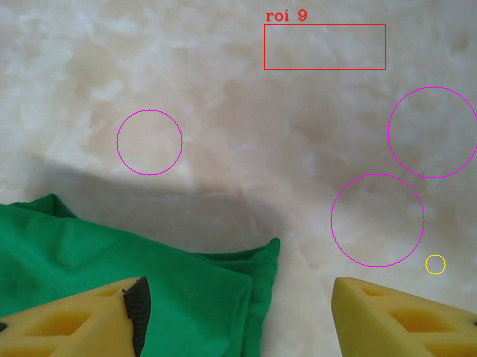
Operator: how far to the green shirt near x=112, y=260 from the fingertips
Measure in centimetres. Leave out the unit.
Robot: 9
